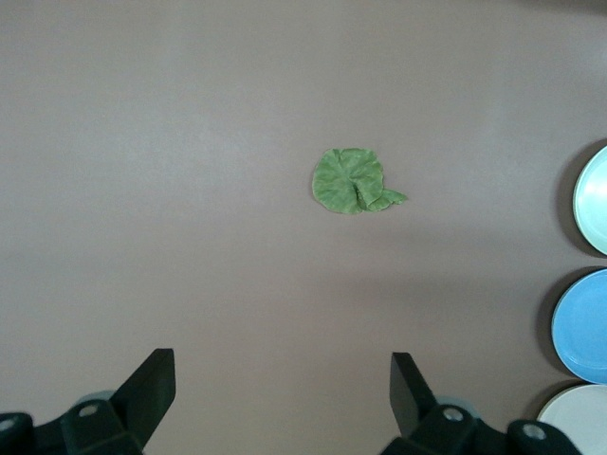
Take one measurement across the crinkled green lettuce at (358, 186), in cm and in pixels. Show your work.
Physical size: about 10.3 cm
Edges: (357, 147), (360, 212)
Size in the image = sqrt((360 - 357)^2 + (212 - 147)^2) = 65 px
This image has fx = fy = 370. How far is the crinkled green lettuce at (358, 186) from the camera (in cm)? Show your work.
Distance from the camera = focal length * physical size / size in the image = 370 * 10.3 / 65 = 58.6 cm
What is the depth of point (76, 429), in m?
0.10
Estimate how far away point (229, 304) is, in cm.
61.6
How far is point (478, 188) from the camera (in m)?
0.59
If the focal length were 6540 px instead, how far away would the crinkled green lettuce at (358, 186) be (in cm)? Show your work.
Distance from the camera = focal length * physical size / size in the image = 6540 * 10.3 / 65 = 1036.3 cm
